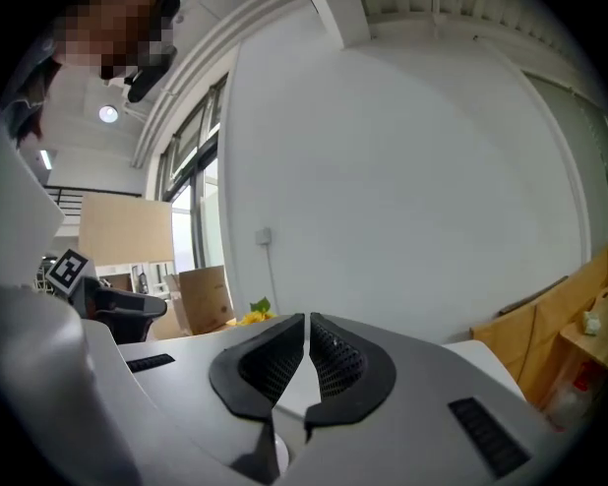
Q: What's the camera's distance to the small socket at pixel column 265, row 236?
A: 30.4 in
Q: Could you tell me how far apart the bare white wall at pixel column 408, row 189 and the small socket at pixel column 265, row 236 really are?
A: 27.2 in
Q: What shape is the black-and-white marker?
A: Square
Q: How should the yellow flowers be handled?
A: Hold them gently by the stem so the petals aren't crushed.
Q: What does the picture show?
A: A fisheye view over black gripper fingers shows a room with a large white wall, tall windows, cardboard boxes and some yellow flowers.
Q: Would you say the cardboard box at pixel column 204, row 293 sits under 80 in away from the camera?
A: yep
